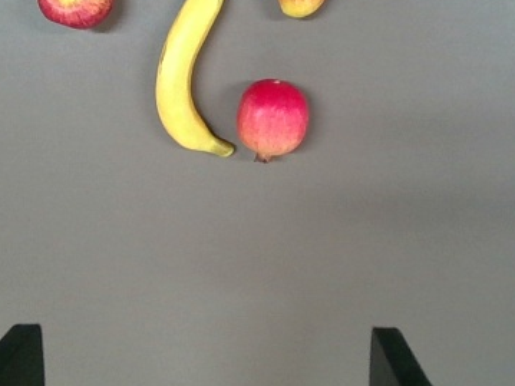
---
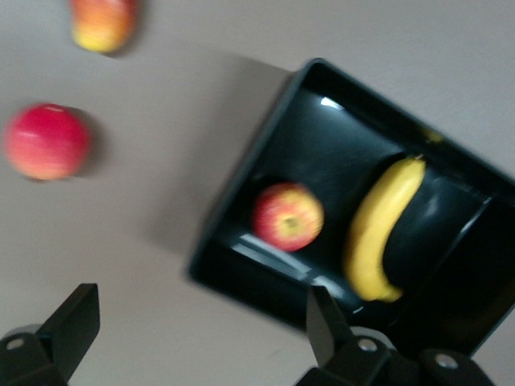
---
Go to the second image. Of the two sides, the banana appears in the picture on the right.
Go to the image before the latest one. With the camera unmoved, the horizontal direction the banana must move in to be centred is right.
